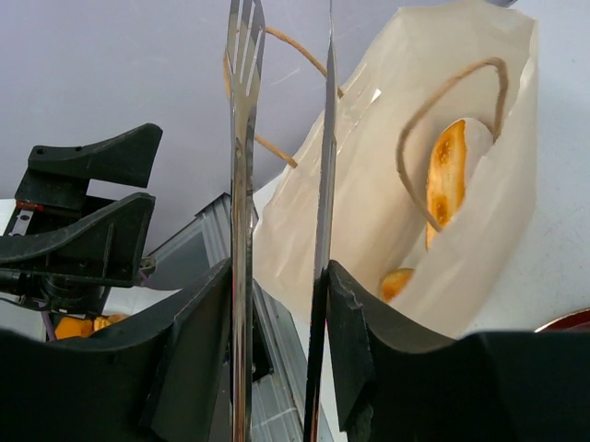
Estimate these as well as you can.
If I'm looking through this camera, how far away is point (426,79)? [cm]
36 cm.
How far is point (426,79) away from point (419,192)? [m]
0.15 m.
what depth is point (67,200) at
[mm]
311 mm.
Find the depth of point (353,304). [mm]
95 mm.
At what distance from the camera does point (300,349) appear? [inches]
23 in.
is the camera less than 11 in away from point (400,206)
No.
